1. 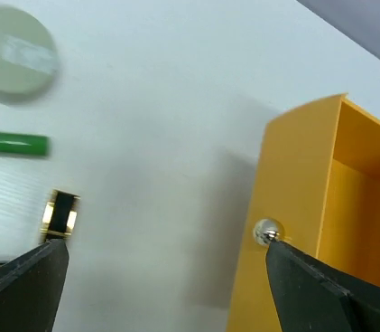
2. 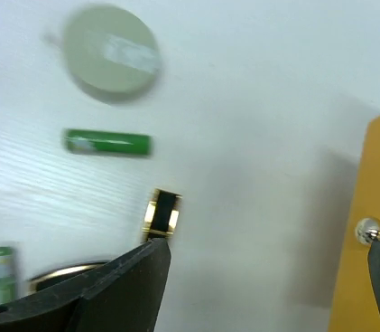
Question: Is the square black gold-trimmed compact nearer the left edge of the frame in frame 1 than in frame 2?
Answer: Yes.

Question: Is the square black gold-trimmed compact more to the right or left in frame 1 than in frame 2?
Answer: Left.

